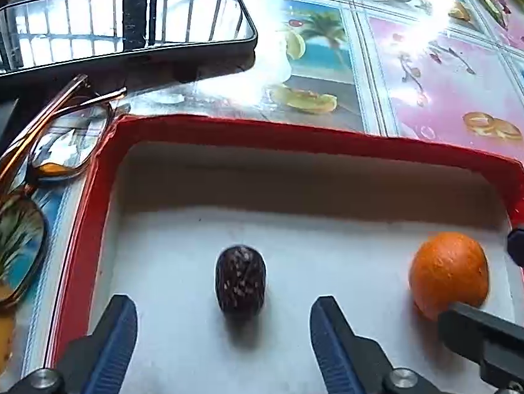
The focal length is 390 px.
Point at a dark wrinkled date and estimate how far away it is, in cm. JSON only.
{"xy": [239, 276], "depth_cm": 13.2}
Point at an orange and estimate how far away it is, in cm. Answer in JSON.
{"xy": [448, 270], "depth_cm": 12.0}
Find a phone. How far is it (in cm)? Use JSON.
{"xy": [191, 21], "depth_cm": 20.8}
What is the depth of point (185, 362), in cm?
13.2
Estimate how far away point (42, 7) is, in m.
0.203
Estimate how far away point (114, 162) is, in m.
0.148
